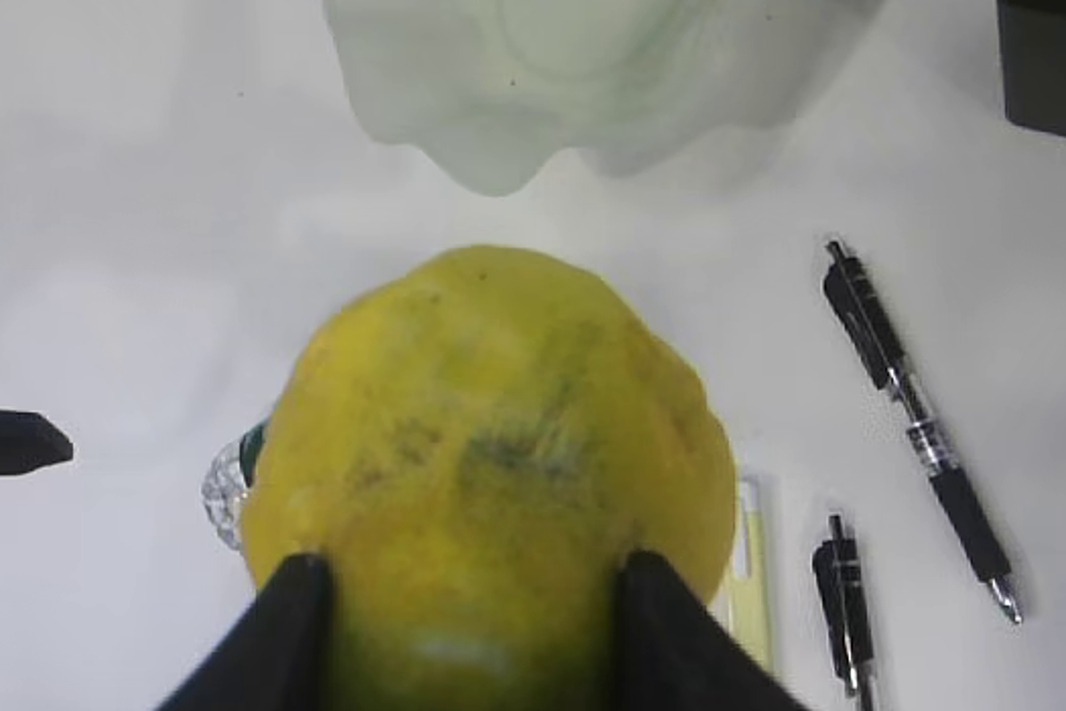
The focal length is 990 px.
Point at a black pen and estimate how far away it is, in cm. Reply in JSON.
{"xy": [847, 287], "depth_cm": 37.5}
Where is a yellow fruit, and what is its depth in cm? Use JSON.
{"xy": [486, 431], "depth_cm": 11.4}
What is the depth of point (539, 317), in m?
0.125
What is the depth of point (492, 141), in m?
0.427
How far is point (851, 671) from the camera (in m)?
0.358
